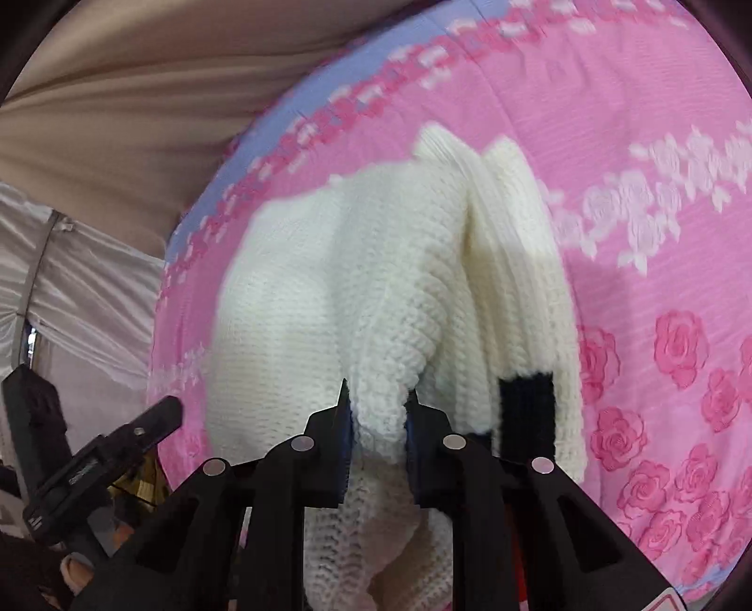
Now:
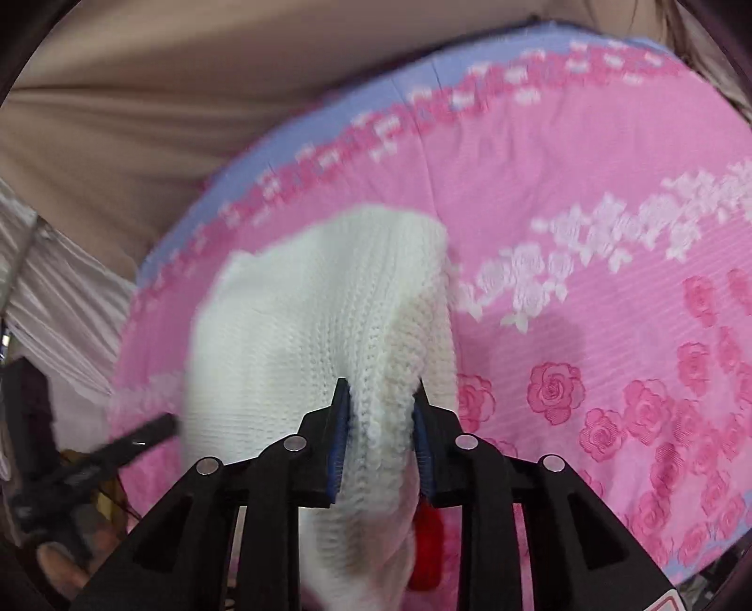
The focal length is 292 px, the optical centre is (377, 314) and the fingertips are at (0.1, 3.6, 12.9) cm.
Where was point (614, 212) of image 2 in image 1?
[705, 146]
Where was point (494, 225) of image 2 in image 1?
[590, 150]
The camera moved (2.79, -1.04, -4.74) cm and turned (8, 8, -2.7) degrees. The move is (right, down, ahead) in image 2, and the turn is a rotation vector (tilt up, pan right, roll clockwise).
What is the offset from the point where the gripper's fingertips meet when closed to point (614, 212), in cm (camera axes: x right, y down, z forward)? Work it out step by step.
In image 1: (705, 146)
Lens distortion: too large to triangulate
Depth ≈ 15.2 cm
Right of the camera ≈ 17.5 cm
Down from the camera ≈ -7.6 cm
Offset = (right, down, depth) − fingertips = (17.5, -7.6, 15.2) − (0.1, 3.6, 12.9) = (17.4, -11.2, 2.3) cm
Between the fingers? no
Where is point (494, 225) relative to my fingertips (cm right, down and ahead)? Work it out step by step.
In image 1: (590, 150)
Lens distortion: too large to triangulate
Depth ≈ 19.8 cm
Right of the camera ≈ 8.8 cm
Down from the camera ≈ -6.6 cm
Offset = (right, down, depth) − fingertips = (8.8, -6.6, 19.8) − (0.1, 3.6, 12.9) = (8.7, -10.2, 6.9) cm
Between the fingers? no
